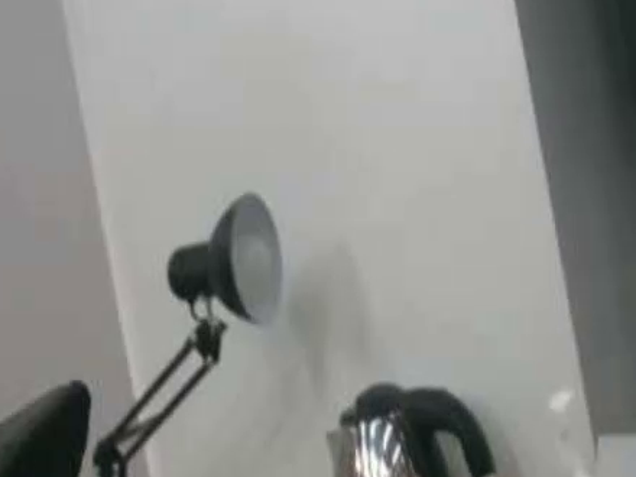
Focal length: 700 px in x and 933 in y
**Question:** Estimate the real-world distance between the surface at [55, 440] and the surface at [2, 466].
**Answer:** 0.6 inches

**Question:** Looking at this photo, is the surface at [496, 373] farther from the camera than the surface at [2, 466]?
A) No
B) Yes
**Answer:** B

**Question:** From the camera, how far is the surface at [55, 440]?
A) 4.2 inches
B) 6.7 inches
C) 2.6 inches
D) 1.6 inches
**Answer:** A

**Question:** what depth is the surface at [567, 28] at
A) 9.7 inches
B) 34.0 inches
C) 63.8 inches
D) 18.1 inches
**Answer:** B

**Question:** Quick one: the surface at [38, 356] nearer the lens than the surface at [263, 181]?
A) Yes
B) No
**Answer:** B

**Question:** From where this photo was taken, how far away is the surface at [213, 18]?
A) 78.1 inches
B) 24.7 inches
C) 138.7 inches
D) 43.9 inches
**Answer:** D

